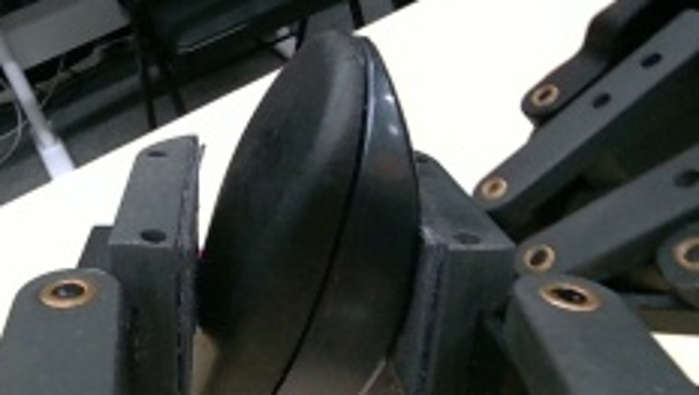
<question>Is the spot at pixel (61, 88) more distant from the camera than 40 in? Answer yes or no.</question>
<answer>yes</answer>
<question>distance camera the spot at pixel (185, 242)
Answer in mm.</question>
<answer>roughly 80 mm</answer>
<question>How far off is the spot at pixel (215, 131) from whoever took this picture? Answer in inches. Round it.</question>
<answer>roughly 21 in</answer>
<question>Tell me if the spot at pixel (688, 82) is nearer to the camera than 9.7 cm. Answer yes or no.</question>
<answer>no</answer>
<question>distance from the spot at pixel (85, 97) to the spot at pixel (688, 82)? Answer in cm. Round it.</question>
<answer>roughly 203 cm</answer>
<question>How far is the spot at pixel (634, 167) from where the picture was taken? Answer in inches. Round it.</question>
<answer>roughly 5 in</answer>
